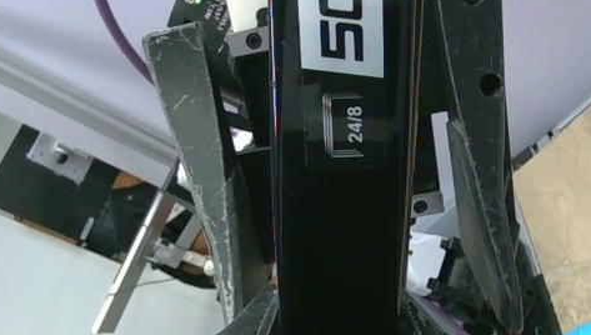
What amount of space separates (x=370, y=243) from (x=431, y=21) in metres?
0.122

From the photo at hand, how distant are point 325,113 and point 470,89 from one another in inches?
4.20

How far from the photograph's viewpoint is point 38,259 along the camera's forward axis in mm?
2860

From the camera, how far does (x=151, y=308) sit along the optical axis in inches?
116.20

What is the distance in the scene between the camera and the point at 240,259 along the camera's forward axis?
171 mm

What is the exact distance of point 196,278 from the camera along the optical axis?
1913 millimetres

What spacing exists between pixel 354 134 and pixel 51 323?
2.970 meters

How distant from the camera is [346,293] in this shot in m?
0.098

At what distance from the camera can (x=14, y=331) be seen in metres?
2.604

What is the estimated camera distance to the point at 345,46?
0.090 meters

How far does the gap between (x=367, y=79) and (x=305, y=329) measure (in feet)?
0.153

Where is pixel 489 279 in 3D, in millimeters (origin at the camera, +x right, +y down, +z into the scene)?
(58, 34, 157)

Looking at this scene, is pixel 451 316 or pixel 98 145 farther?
pixel 98 145

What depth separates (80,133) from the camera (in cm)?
108.2

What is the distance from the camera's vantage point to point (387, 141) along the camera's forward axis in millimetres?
92

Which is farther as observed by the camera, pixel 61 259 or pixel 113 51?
pixel 61 259

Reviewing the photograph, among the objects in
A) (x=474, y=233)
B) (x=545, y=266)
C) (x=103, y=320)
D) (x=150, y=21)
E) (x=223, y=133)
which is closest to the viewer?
(x=474, y=233)

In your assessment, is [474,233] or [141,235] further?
[141,235]

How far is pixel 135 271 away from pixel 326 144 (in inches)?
51.89

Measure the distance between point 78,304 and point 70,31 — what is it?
2346mm

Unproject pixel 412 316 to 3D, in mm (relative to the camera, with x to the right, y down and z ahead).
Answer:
(24, 31, 109)

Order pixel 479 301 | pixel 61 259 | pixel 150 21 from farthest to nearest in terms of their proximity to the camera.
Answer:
pixel 61 259 → pixel 150 21 → pixel 479 301

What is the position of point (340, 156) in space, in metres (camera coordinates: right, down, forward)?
(0.008, -0.002, 0.093)
